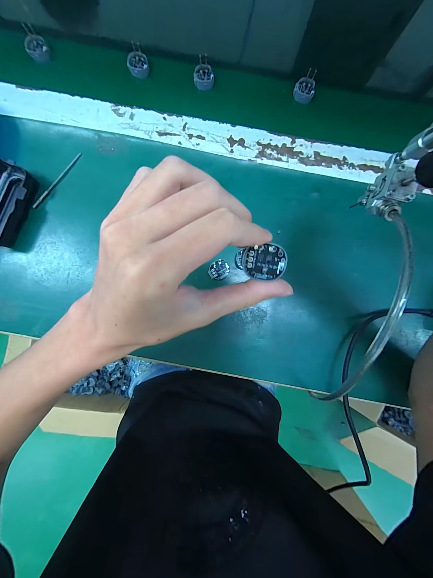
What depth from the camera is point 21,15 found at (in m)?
0.769

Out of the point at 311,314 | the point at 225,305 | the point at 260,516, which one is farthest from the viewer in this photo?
the point at 311,314

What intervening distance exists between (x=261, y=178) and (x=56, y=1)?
1184 mm

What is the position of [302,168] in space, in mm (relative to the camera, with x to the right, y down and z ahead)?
(121, -169, 302)

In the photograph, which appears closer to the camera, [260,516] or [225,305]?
[225,305]

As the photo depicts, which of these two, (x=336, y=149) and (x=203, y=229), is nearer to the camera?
(x=203, y=229)

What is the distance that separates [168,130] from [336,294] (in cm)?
32.6

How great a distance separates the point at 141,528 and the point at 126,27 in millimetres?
1486

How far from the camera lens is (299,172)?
0.303 metres

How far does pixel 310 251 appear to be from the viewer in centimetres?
29.8

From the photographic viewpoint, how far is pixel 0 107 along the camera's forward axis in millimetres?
302

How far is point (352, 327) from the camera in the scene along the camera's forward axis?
0.941 ft

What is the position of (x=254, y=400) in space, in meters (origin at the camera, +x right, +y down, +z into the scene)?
(0.074, 0.215, 0.414)

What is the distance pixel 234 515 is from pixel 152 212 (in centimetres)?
27.2

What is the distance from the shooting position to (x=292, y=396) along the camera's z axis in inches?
43.38

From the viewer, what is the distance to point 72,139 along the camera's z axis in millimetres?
298

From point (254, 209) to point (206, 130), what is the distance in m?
0.133

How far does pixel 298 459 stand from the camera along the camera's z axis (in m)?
1.006

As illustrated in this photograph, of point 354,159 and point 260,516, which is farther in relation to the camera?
point 354,159

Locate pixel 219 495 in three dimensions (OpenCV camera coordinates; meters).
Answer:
(0.003, 0.206, 0.214)

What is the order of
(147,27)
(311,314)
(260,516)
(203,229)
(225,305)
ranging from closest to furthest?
(203,229) < (225,305) < (260,516) < (311,314) < (147,27)

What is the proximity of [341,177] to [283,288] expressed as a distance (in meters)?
0.265

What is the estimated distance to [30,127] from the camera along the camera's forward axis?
11.89 inches
